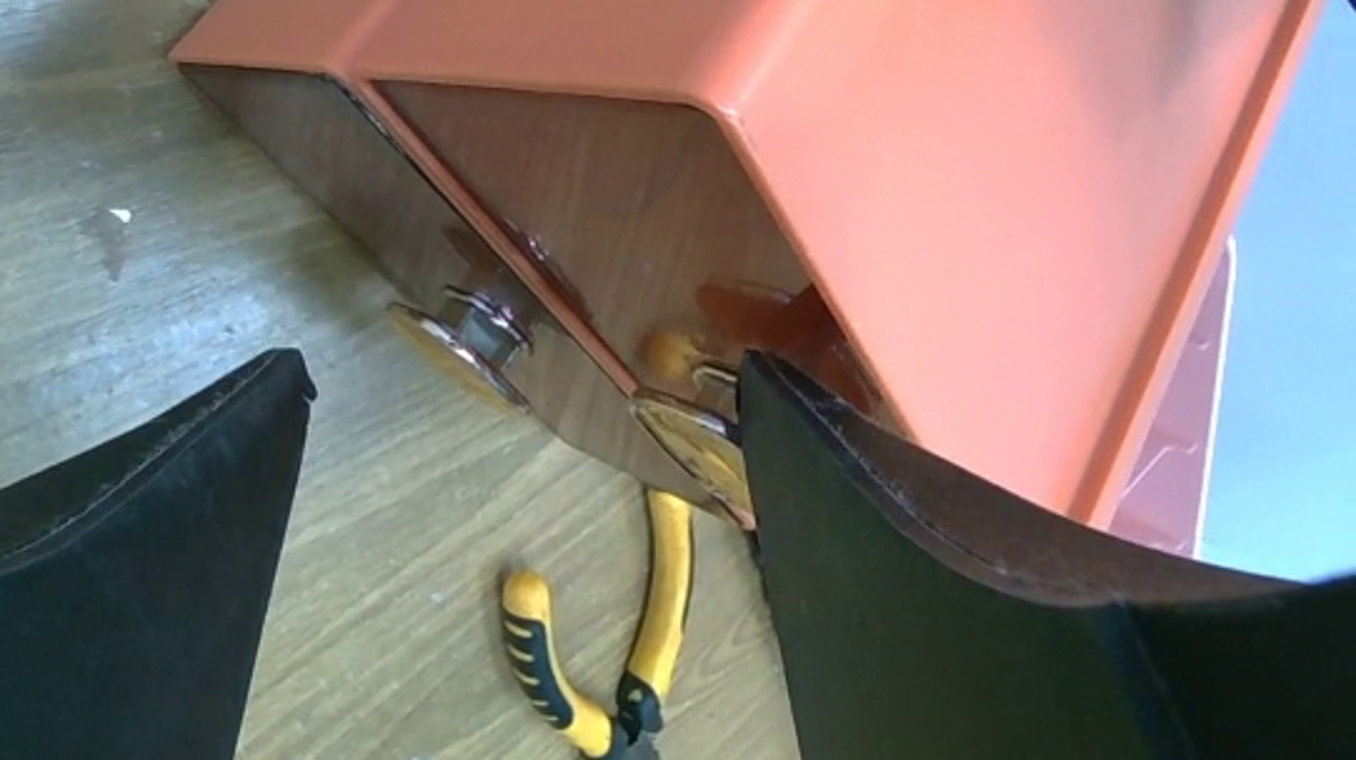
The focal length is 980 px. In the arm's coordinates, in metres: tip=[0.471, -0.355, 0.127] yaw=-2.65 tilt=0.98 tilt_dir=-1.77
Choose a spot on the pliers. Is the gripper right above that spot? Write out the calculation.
Pliers: pixel (619, 746)
Spot straight below the gripper: (233, 273)
Error right in the picture ≈ 0.121 m
Error up in the picture ≈ -0.181 m
Picture right, in the arm's axes = (cos(yaw), sin(yaw)) = (cos(-2.65), sin(-2.65)) = (-0.882, -0.472)
Picture up, in the arm's axes = (-sin(yaw), cos(yaw)) = (0.472, -0.882)
Move = error right × picture right + error up × picture up = 0.121 × (-0.882, -0.472) + (-0.181) × (0.472, -0.882) = (-0.192, 0.103) m
Goal = tip + move = (0.471, -0.355) + (-0.192, 0.103) = (0.279, -0.252) m
Distance to move = √((-0.192)² + 0.103²) = 0.218 m
Lined up (within 0.02 m)? 0.218 ≥ 0.02, so no
